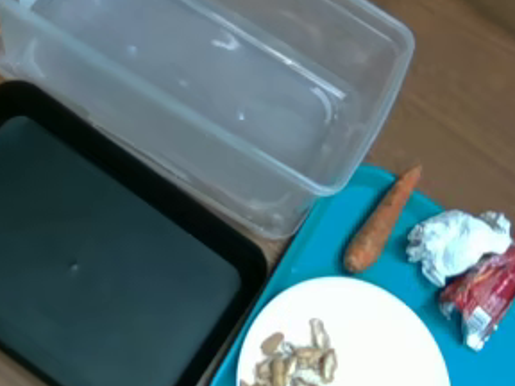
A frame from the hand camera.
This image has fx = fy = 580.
Which image half, right or left, should the arm drop a lid in so it shares a side with the red shiny snack wrapper?
a: right
b: left
a

To put the red shiny snack wrapper at the image centre by sliding the object itself, should it move left or right?
a: right
b: left
b

